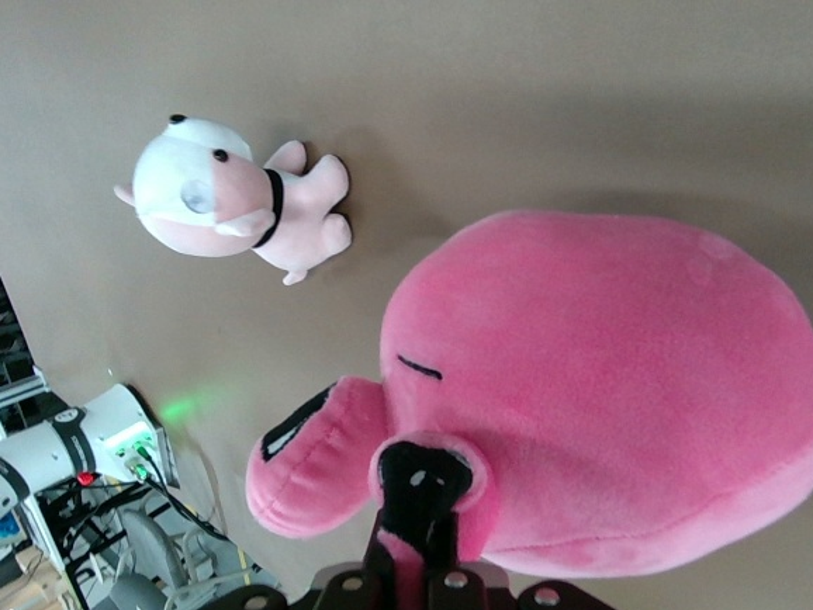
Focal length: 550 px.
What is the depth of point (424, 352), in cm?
19.4
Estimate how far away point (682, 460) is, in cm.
17.0
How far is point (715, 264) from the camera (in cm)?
20.2
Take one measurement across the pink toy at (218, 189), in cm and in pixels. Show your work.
True size ≈ 18.5 cm
Edges: (137, 165), (349, 230)
Apparent size = √((349 − 137)² + (230 − 165)²) = 222 px
